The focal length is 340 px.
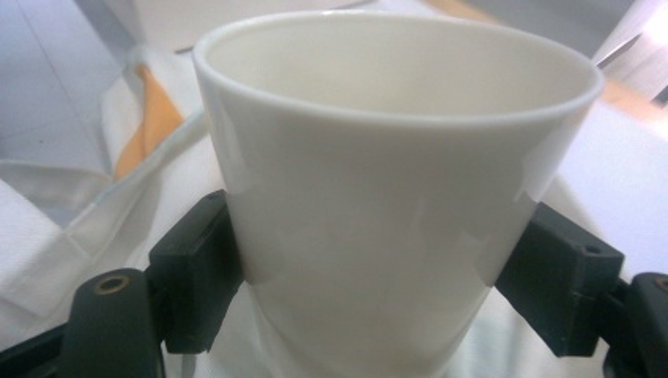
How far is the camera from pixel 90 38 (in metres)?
0.300

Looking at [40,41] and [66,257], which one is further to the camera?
[40,41]

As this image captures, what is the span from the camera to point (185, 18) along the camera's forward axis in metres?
0.289

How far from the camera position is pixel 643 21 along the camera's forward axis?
1533 millimetres

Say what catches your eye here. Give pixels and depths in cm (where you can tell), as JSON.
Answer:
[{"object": "white cup", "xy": [394, 158]}, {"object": "crumpled white cloth bag", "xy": [77, 219], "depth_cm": 11.8}]

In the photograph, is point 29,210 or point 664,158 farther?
point 664,158

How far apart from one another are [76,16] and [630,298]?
428mm

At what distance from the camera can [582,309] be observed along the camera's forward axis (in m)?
0.069

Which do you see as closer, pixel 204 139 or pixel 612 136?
pixel 204 139

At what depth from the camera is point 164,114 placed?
0.179 m

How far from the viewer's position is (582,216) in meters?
0.236

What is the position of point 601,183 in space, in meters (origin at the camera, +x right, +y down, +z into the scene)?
(0.203, -0.004, 0.257)

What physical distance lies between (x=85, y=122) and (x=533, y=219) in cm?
27.9

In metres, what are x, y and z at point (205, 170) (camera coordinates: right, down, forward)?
(-0.053, -0.007, 0.142)

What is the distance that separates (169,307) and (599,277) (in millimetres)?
85

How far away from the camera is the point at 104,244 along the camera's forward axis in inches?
5.46

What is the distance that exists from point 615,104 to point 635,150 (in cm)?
10.3

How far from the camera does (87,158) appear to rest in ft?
0.725
